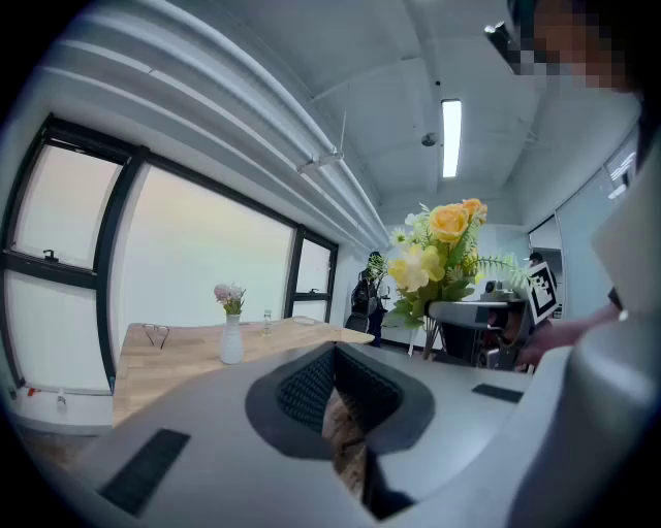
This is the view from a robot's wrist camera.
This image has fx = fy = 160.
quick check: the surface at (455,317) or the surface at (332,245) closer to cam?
The nearer one is the surface at (455,317).
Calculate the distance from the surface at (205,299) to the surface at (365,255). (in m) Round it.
It comes to 2.6 meters.
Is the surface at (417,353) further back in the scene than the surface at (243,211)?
yes
